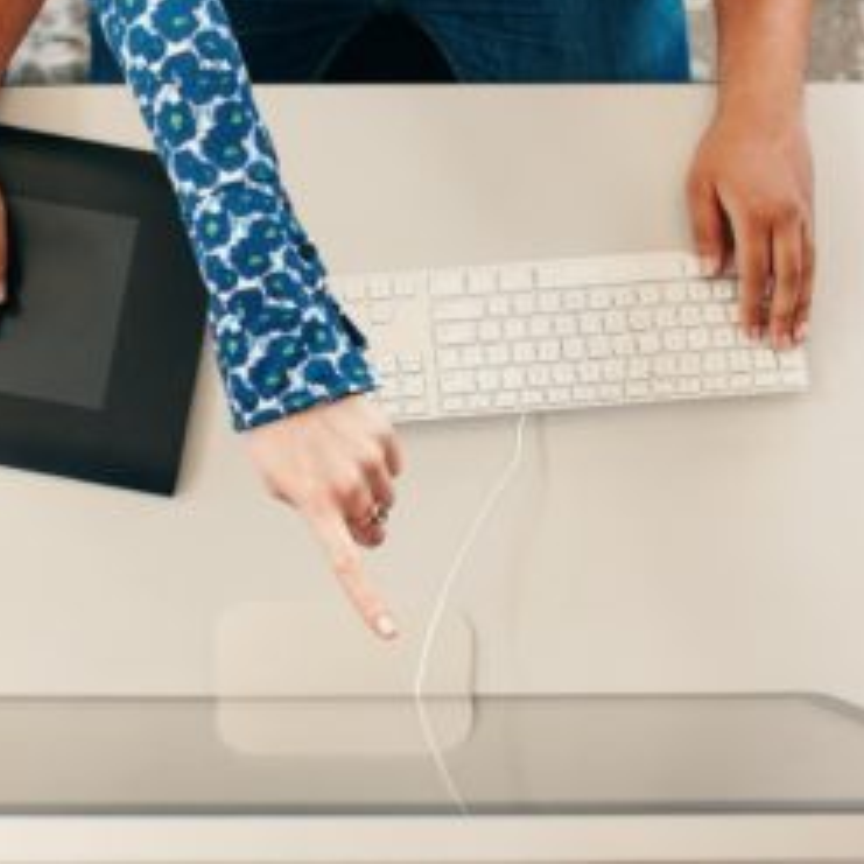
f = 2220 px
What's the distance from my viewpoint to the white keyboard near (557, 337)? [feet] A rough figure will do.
~6 ft
